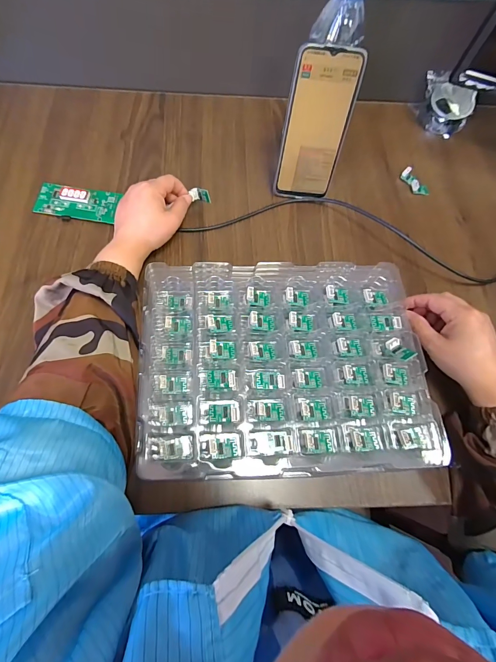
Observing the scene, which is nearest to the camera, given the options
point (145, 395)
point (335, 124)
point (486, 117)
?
point (145, 395)

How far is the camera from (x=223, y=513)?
0.962ft

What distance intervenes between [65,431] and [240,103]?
545mm

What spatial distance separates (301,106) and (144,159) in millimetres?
222

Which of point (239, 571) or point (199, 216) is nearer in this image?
point (239, 571)

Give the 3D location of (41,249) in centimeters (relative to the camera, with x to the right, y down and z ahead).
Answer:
(-25.6, -10.1, 37.9)

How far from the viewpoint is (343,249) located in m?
0.454

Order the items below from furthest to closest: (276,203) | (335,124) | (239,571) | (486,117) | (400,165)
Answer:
(486,117)
(400,165)
(276,203)
(335,124)
(239,571)

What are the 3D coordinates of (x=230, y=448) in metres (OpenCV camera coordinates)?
(-0.018, 0.105, 0.300)

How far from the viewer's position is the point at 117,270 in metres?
0.330

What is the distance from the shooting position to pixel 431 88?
542 millimetres

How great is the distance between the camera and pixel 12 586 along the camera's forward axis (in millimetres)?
163

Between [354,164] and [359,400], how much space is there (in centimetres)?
36.8

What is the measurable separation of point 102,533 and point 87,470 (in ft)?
0.158

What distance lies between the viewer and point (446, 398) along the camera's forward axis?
388mm

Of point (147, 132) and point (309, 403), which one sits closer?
point (309, 403)

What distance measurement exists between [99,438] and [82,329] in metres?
0.099

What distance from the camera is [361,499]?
13.56 inches

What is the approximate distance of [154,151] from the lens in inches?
18.10

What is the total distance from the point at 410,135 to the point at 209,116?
0.321 meters

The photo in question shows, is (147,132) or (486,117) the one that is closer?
(147,132)

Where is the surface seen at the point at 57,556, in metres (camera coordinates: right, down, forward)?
(-0.107, 0.125, 0.178)

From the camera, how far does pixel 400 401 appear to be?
0.343 m
